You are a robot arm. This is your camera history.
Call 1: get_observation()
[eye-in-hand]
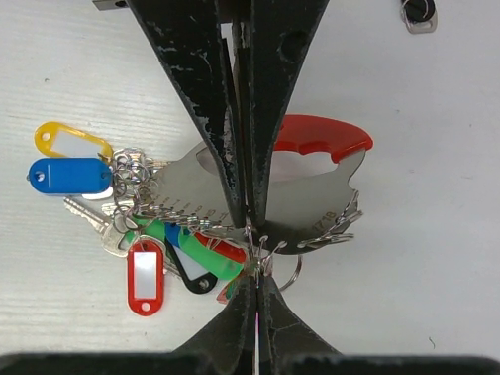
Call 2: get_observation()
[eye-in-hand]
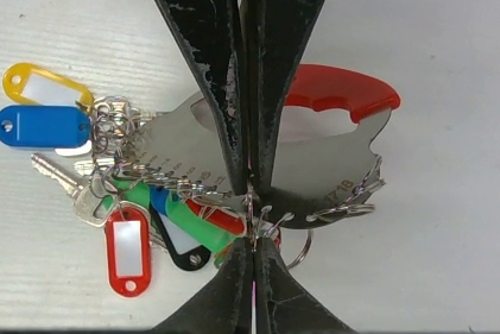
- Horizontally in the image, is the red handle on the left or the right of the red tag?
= right
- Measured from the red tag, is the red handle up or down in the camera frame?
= up
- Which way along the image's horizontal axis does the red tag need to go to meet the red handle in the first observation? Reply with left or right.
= right
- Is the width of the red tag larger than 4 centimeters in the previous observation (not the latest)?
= No
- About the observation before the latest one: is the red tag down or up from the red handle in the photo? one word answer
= down
